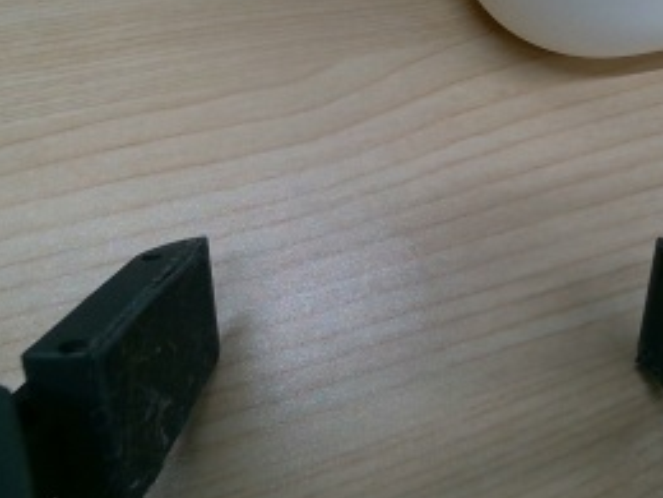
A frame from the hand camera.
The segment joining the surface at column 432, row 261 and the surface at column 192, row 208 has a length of 63 mm.
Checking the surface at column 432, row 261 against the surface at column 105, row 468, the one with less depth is the surface at column 105, row 468.
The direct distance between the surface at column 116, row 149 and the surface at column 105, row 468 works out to 104 mm.
